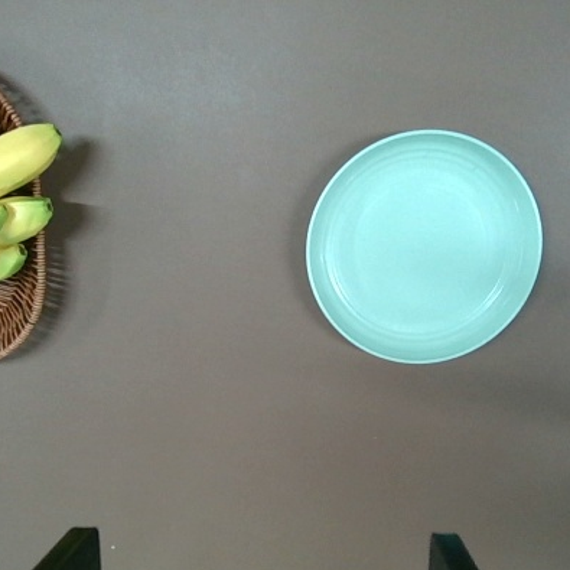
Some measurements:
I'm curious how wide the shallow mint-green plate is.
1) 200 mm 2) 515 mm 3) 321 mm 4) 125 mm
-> 1
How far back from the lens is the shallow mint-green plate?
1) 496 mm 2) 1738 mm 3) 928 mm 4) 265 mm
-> 1
